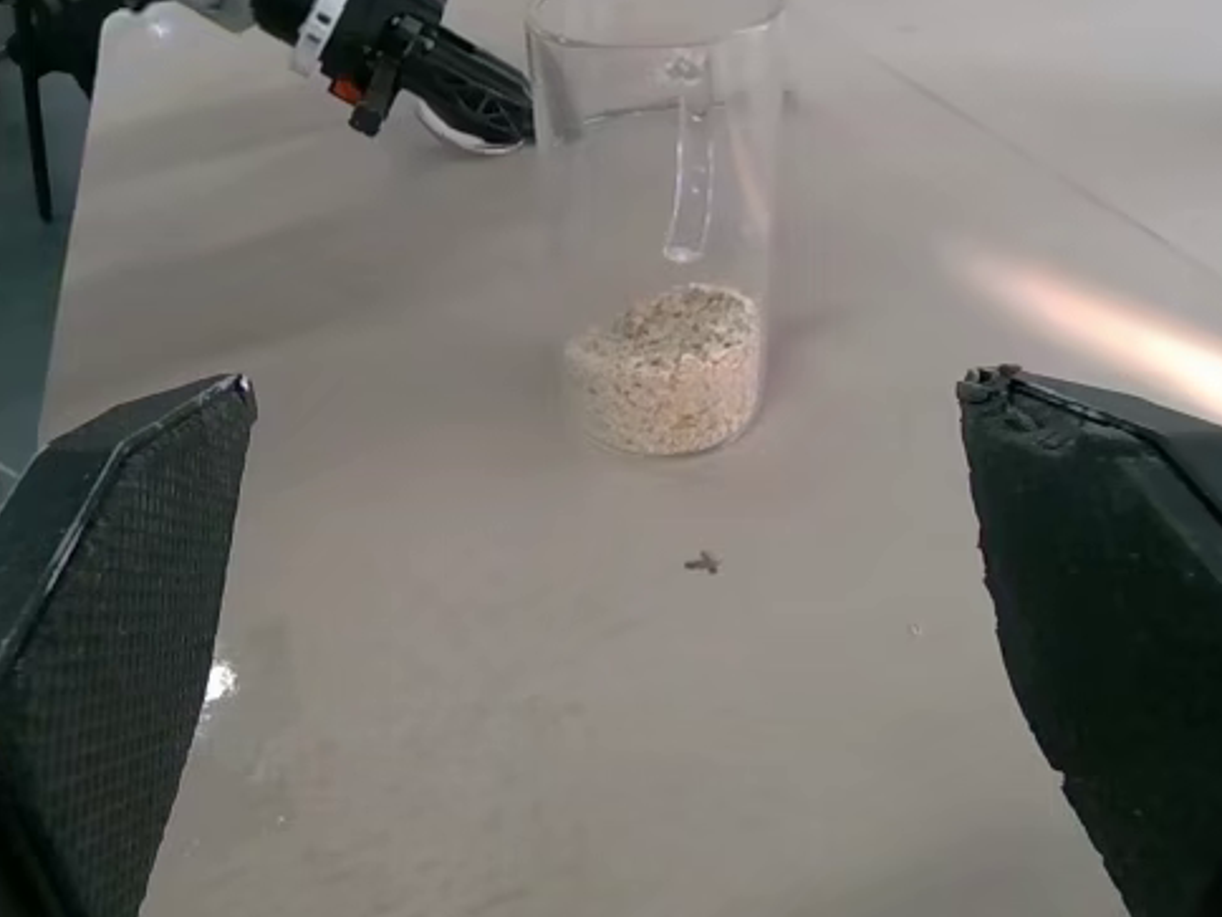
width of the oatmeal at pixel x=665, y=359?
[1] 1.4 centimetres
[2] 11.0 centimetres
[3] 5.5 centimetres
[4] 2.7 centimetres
[3] 5.5 centimetres

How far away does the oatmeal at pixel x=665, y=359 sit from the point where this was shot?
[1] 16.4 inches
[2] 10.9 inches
[2] 10.9 inches

